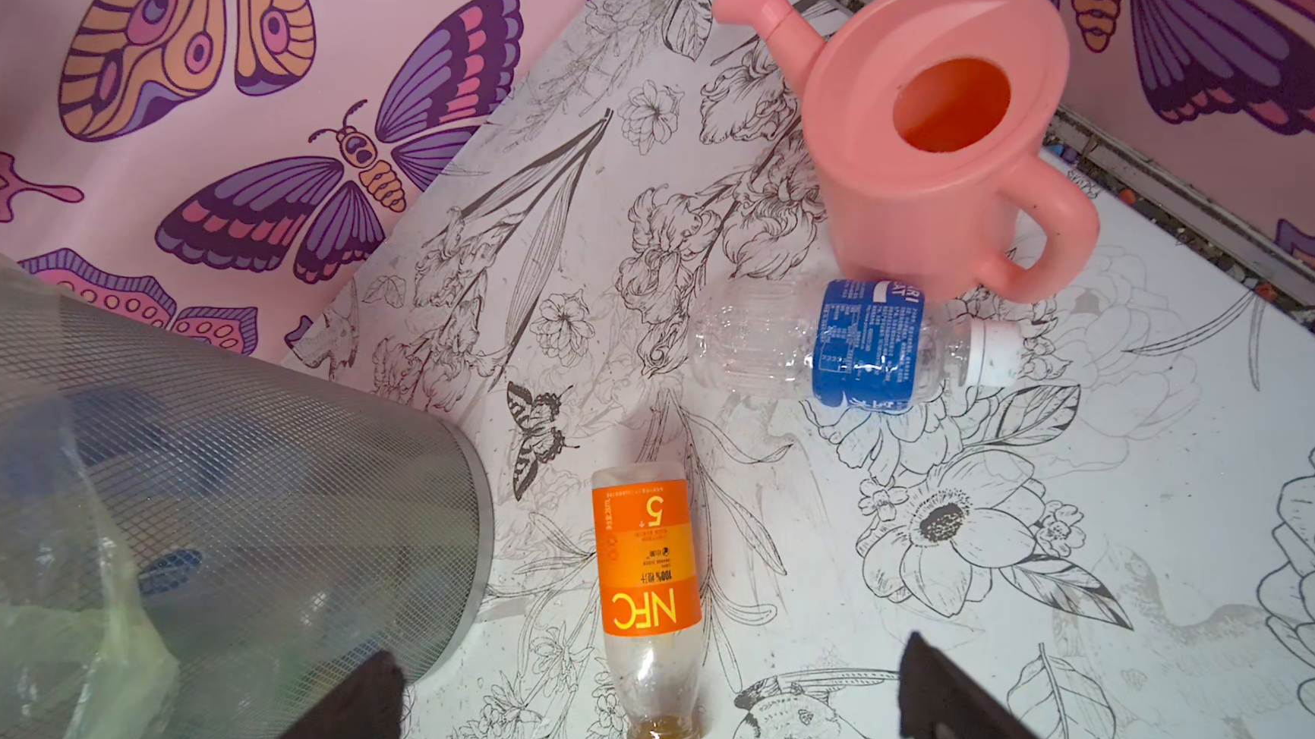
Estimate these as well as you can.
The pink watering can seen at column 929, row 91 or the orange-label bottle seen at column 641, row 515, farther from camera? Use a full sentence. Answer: Of the pair the pink watering can seen at column 929, row 91 and the orange-label bottle seen at column 641, row 515, the one farther out is the orange-label bottle.
